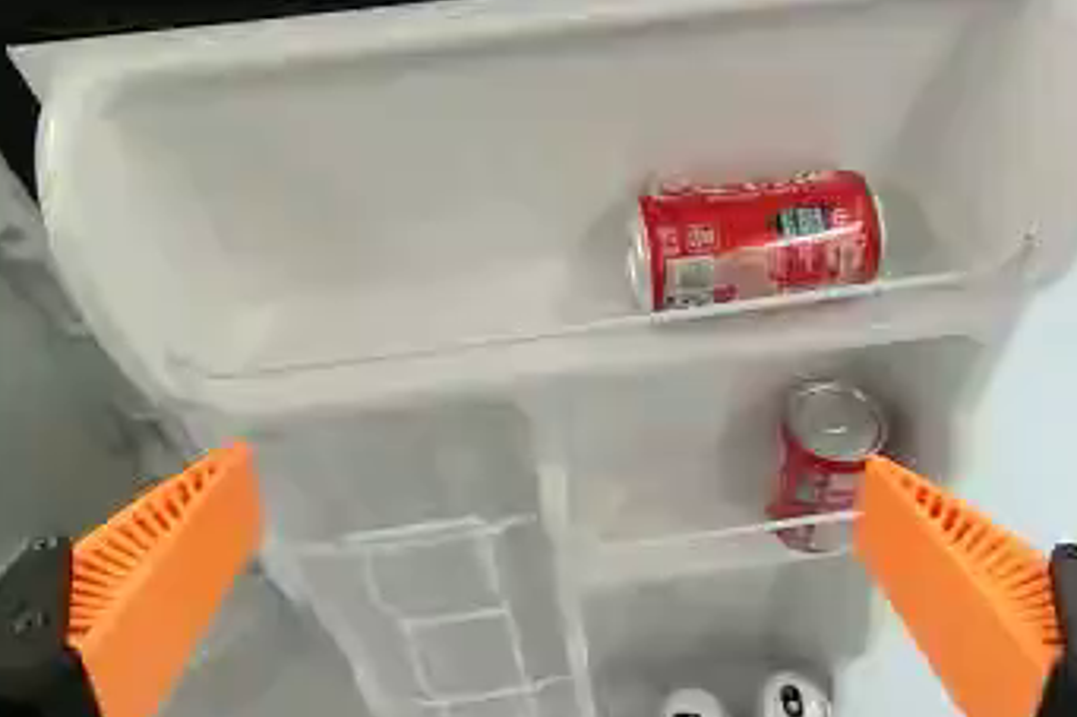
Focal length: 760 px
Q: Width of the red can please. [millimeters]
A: 48 mm
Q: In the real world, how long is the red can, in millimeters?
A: 98 mm
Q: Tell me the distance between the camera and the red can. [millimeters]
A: 310 mm
